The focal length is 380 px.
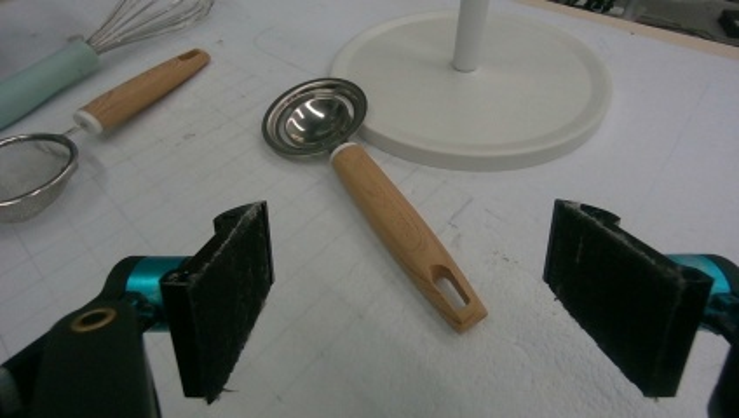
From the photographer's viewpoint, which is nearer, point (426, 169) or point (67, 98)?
point (426, 169)

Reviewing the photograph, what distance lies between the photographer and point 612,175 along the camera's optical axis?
0.737 ft

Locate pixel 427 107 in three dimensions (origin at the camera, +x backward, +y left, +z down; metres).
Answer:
(-0.259, -0.040, -0.069)

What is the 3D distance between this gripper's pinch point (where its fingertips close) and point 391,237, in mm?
75

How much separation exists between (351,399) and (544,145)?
17.7 centimetres

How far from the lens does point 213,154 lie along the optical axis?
0.254 meters

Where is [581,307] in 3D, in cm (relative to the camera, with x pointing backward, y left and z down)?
(-8.7, -4.9, 2.3)

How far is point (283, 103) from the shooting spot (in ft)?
0.877

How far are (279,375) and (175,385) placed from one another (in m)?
0.044

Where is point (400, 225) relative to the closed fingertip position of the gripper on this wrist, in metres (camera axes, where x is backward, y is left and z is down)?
(-0.075, -0.006, 0.002)

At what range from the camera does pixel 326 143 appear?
23.7 cm

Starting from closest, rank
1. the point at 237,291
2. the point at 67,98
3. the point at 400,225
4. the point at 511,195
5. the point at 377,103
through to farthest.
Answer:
the point at 237,291, the point at 400,225, the point at 511,195, the point at 377,103, the point at 67,98

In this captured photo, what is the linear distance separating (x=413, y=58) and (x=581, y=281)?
0.257 metres

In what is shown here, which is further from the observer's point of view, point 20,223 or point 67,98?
point 67,98

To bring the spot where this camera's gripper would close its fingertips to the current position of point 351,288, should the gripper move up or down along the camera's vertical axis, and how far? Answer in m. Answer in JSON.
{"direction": "down", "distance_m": 0.032}

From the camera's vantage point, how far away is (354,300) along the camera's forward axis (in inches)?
7.07

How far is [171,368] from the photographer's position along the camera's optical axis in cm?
16.3

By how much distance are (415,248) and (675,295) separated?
120 mm

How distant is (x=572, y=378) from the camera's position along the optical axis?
0.152m

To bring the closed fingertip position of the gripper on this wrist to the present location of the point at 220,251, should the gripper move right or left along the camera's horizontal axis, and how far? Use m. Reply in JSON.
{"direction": "left", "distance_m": 0.038}

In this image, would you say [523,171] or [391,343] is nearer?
[391,343]

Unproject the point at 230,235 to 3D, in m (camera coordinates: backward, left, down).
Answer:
(-0.080, 0.029, 0.006)

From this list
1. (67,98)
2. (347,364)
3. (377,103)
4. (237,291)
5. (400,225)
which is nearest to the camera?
(237,291)

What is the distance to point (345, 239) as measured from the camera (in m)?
0.203

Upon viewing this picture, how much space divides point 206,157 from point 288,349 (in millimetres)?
148

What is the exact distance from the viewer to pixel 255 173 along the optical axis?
24.0 centimetres

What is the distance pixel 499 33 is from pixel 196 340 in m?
0.339
